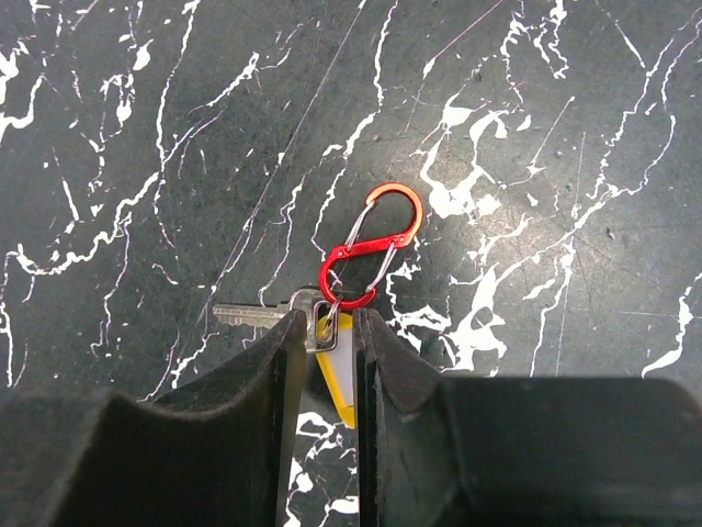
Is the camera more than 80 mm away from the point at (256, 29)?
Yes.
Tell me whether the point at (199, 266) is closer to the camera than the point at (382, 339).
No.
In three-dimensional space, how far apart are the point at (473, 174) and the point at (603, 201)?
46 mm.
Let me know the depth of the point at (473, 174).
155 mm.
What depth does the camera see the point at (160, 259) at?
177 mm.
